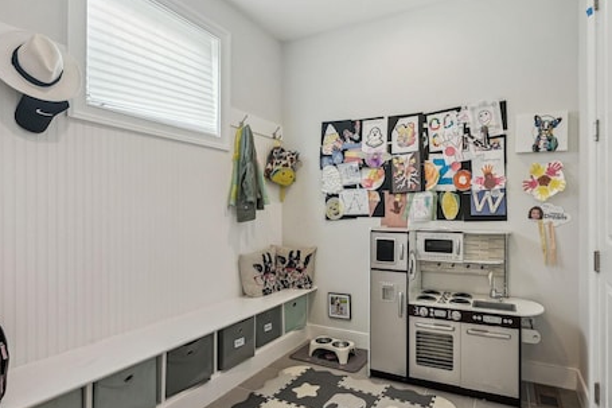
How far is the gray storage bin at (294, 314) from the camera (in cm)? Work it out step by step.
Opposite edges: (298, 296), (298, 330)
Physical size ≈ 30.4 cm
Apparent size = 330 − 296 = 34 px
Focal length ≈ 320 px
Distance from the camera = focal length × physical size ÷ apparent size = 320 × 30.4 ÷ 34 = 286.1 cm
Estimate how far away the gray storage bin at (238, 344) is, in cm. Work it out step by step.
Opposite edges: (253, 317), (218, 370)
Physical size ≈ 44.3 cm
Apparent size = √((253 − 218)² + (370 − 317)²) = 64 px
Distance from the camera = focal length × physical size ÷ apparent size = 320 × 44.3 ÷ 64 = 221.5 cm
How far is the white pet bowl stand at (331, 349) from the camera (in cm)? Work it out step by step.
Opposite edges: (309, 344), (355, 353)
Physical size ≈ 39.6 cm
Apparent size = √((355 − 309)² + (353 − 344)²) = 47 px
Distance from the camera = focal length × physical size ÷ apparent size = 320 × 39.6 ÷ 47 = 269.6 cm
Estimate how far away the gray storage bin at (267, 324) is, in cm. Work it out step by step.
Opposite edges: (280, 305), (257, 348)
Physical size ≈ 39.1 cm
Apparent size = √((280 − 257)² + (348 − 305)²) = 49 px
Distance from the camera = focal length × physical size ÷ apparent size = 320 × 39.1 ÷ 49 = 255.3 cm
